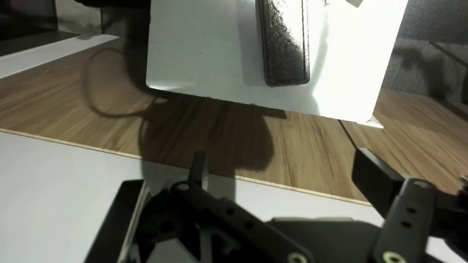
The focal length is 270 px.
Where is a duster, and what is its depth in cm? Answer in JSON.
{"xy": [285, 51], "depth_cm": 30.9}
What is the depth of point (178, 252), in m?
0.348
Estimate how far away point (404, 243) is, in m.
0.075
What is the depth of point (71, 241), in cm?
33.6
